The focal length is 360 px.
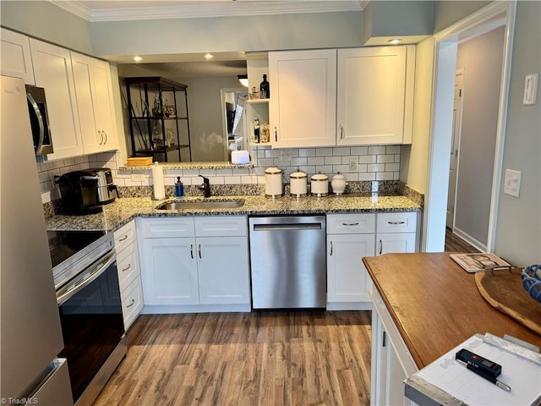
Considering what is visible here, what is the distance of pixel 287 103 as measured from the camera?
298 cm

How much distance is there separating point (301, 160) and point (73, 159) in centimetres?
204

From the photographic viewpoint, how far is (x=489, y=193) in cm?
392

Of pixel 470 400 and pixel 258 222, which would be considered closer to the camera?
pixel 470 400

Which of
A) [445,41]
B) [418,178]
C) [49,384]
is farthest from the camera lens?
[418,178]

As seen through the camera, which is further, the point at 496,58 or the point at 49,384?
the point at 496,58

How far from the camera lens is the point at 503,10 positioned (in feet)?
5.60

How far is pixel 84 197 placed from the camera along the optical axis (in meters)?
2.81

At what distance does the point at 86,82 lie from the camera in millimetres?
2832

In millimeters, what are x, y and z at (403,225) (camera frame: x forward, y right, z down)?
(2830, 1055, 178)

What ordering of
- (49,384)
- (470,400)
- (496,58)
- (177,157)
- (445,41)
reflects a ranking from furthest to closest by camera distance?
(177,157) > (496,58) > (445,41) > (49,384) > (470,400)

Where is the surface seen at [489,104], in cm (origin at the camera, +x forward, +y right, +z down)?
(390, 240, -108)

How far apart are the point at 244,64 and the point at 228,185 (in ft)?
7.94

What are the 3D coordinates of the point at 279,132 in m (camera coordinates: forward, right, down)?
(3.04, 0.08, -0.60)

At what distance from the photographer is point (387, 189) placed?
132 inches

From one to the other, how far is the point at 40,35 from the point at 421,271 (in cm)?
266

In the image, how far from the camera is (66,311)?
5.93 ft

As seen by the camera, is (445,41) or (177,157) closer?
(445,41)

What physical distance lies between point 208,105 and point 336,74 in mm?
3610

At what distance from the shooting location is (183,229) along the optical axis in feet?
9.48

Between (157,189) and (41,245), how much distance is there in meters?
1.89

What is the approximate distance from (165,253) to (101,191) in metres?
0.73

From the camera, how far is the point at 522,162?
5.16 feet
